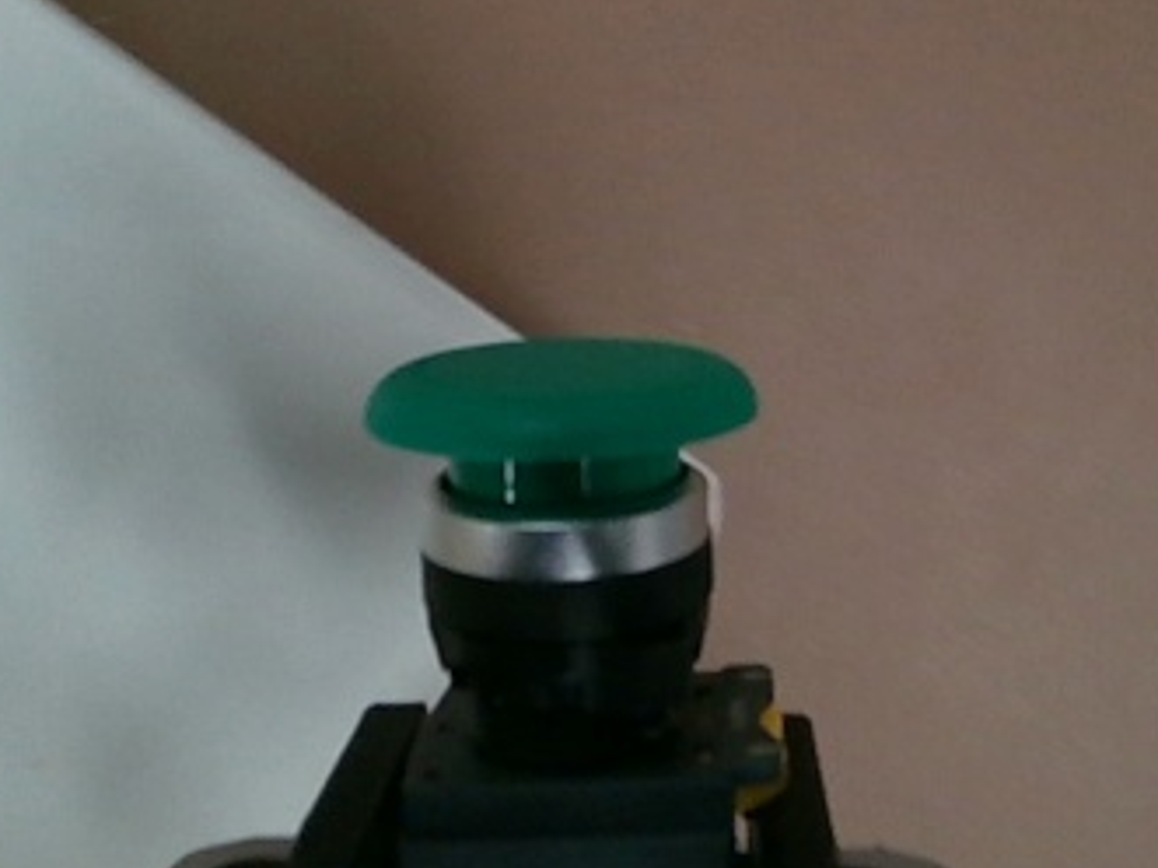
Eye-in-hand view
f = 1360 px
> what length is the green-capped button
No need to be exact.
39 mm.
